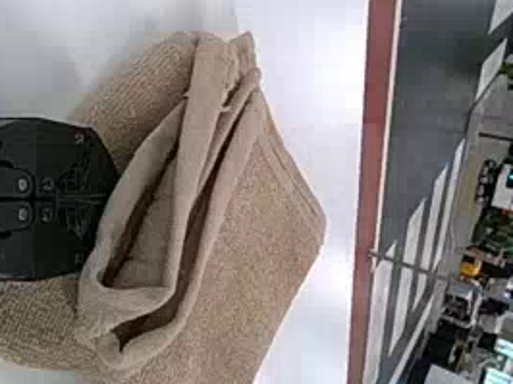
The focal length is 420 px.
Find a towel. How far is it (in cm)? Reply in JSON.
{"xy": [157, 323], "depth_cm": 21.9}
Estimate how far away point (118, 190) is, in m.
0.193
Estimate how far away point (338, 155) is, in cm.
46.3
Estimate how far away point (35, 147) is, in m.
0.156
